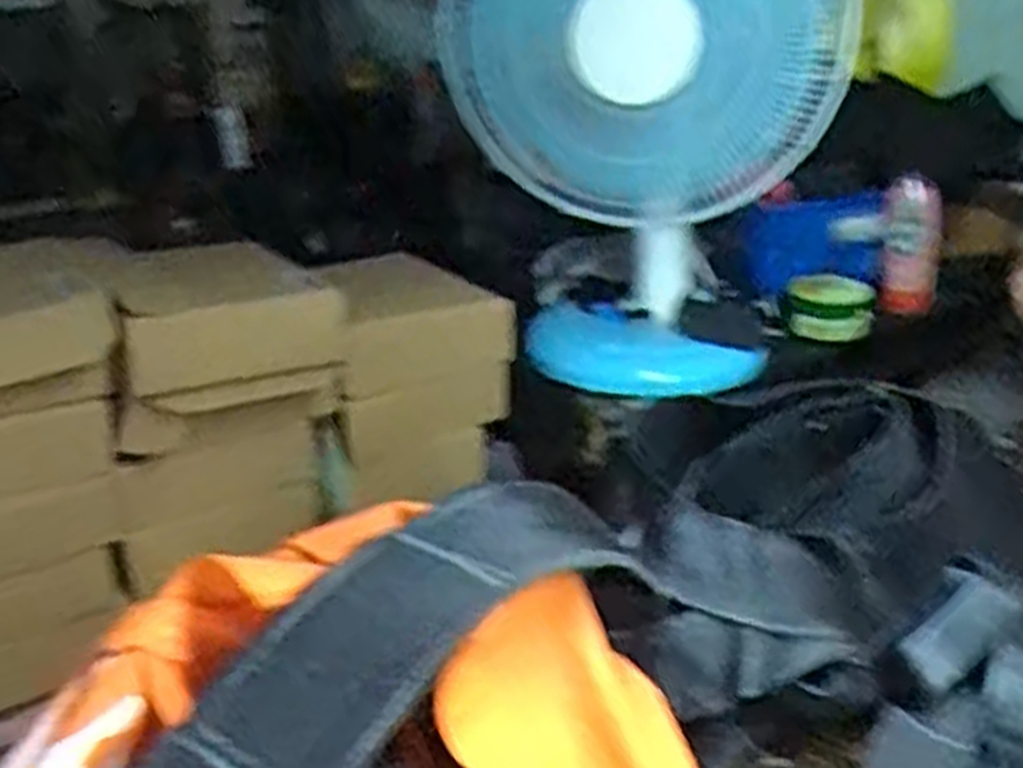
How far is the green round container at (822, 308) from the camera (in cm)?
136.3
